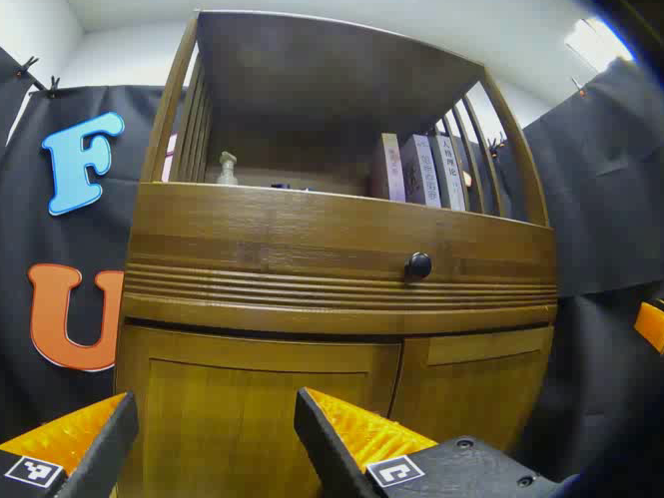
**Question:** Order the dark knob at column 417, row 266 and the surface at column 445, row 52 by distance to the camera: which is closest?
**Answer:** The dark knob at column 417, row 266.

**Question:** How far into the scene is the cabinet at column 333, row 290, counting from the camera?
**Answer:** ~27.1 cm.

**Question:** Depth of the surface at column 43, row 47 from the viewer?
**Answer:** ~80.1 cm.

